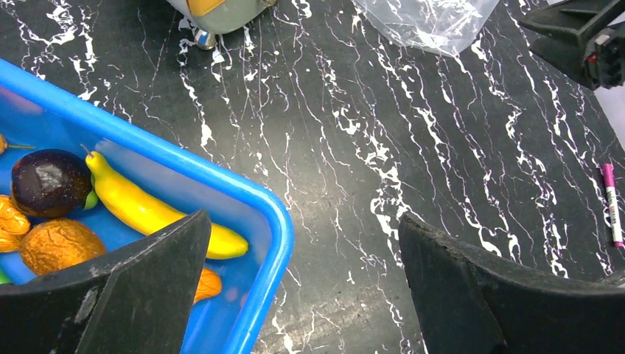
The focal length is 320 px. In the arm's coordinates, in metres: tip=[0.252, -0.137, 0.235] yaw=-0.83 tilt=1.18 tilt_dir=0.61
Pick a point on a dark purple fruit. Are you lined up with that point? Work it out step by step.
Dark purple fruit: pixel (48, 181)
Going straight down, the gripper lands at: (257, 245)
Error right in the image: about -0.178 m
Error up in the image: about 0.049 m
Image right, in the arm's axes = (cos(yaw), sin(yaw)) = (cos(-0.83), sin(-0.83)) = (0.675, -0.738)
Image up, in the arm's axes = (-sin(yaw), cos(yaw)) = (0.738, 0.675)
Move = error right * image right + error up * image up = -0.178 * (0.675, -0.738) + 0.049 * (0.738, 0.675) = (-0.084, 0.164) m
Goal = tip + move = (0.252, -0.137) + (-0.084, 0.164) = (0.168, 0.027) m
Length of the move = sqrt((-0.084)^2 + 0.164^2) = 0.184 m
Lined up (within 0.02 m)? 0.184 >= 0.02, so no
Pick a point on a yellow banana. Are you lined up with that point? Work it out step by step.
Yellow banana: pixel (147, 211)
Going straight down, the gripper lands at: (257, 245)
Error right in the image: about -0.103 m
Error up in the image: about 0.032 m
Image right, in the arm's axes = (cos(yaw), sin(yaw)) = (cos(-0.83), sin(-0.83)) = (0.675, -0.738)
Image up, in the arm's axes = (-sin(yaw), cos(yaw)) = (0.738, 0.675)
Move = error right * image right + error up * image up = -0.103 * (0.675, -0.738) + 0.032 * (0.738, 0.675) = (-0.046, 0.098) m
Goal = tip + move = (0.252, -0.137) + (-0.046, 0.098) = (0.206, -0.039) m
Length of the move = sqrt((-0.046)^2 + 0.098^2) = 0.108 m
Lined up (within 0.02 m)? 0.108 >= 0.02, so no
